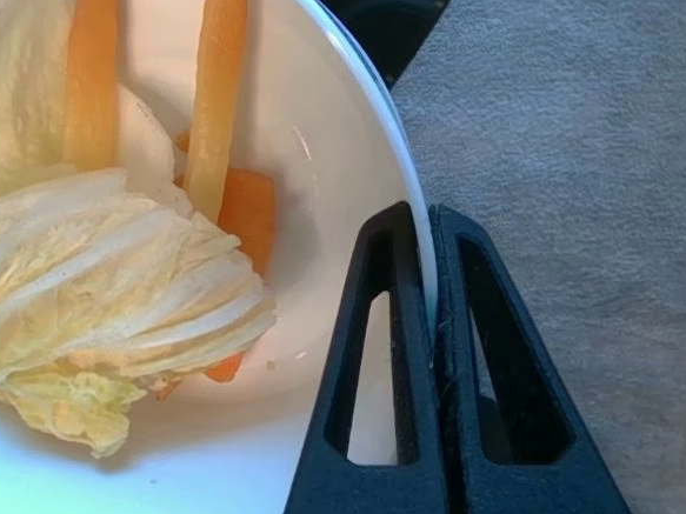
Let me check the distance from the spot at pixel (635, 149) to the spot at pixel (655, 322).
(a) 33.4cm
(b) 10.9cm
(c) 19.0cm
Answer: (c) 19.0cm
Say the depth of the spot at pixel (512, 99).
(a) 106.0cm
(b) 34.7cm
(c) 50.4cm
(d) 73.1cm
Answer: (d) 73.1cm
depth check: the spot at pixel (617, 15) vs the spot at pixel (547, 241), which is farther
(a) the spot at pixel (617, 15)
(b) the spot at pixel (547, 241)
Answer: (b) the spot at pixel (547, 241)
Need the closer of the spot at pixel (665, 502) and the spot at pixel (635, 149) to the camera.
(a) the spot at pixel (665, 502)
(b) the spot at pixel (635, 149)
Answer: (b) the spot at pixel (635, 149)
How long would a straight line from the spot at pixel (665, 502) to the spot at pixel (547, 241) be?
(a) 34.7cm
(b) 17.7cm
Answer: (a) 34.7cm
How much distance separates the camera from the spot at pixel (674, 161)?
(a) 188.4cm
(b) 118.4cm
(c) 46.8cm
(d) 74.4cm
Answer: (d) 74.4cm
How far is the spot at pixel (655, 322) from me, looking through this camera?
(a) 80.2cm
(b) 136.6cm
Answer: (a) 80.2cm
